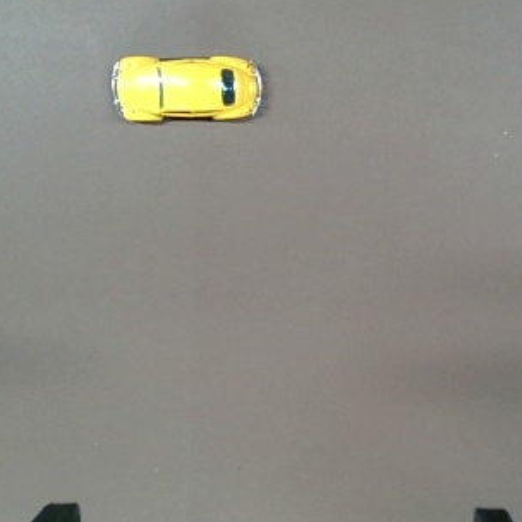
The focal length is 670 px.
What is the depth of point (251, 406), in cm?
58.0
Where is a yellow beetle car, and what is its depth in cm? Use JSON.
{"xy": [217, 88], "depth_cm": 48.5}
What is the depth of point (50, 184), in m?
0.534
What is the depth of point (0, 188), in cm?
53.4
